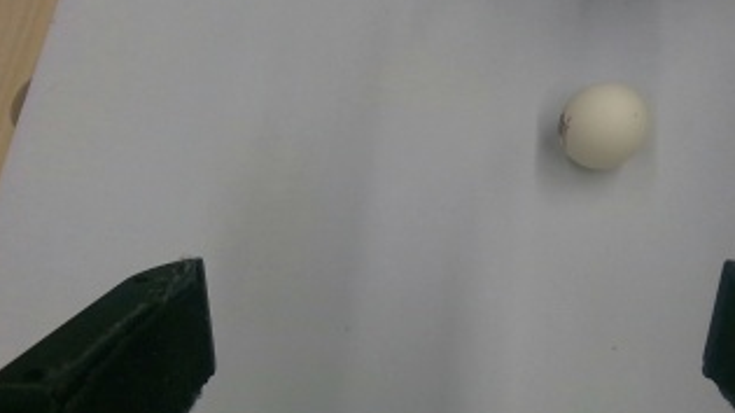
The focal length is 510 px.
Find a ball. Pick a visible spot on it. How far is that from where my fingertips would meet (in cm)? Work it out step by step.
Where the fingertips would meet: at (456, 276), depth ≈ 11.4 cm
Ball: at (605, 127), depth ≈ 22.6 cm
Ahead = object depth - fingertip depth = 22.6 - 11.4 = 11.2 cm
Right of the fingertips ≈ 7.6 cm
Down from the fingertips ≈ -5.9 cm
Total distance = sqrt(ahead^2 + right^2 + down^2) = sqrt(11.2^2 + 7.6^2 + (-5.9)^2) = 14.8 cm
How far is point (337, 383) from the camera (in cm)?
25.3
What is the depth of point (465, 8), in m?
0.300
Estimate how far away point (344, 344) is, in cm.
25.8
